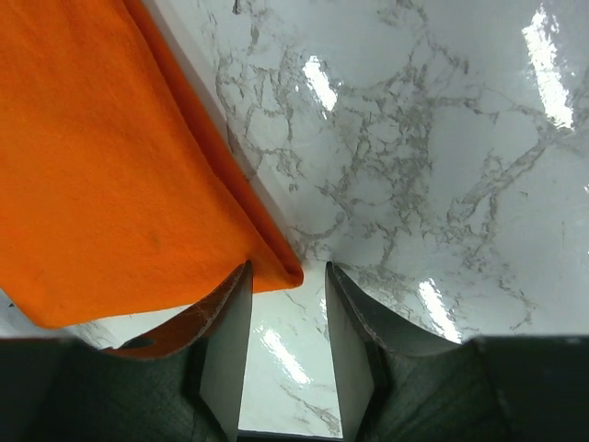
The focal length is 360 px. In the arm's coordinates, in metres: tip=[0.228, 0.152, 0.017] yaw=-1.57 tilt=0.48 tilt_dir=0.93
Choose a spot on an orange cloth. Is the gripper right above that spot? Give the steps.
Orange cloth: at (132, 211)
Spot straight below the gripper: (289, 270)
Error right in the image ≈ -0.070 m
Error up in the image ≈ 0.018 m
Image right, in the arm's axes = (cos(yaw), sin(yaw)) = (cos(-1.57), sin(-1.57)) = (0.001, -1.000)
Image up, in the arm's axes = (-sin(yaw), cos(yaw)) = (1.000, 0.001)
Move = error right · image right + error up · image up = -0.070 · (0.001, -1.000) + 0.018 · (1.000, 0.001) = (0.018, 0.070) m
New position = tip + move = (0.228, 0.152) + (0.018, 0.070) = (0.246, 0.222) m
Distance to move = √(0.018² + 0.070²) = 0.072 m
Lined up (within 0.02 m)? 0.072 ≥ 0.02, so no
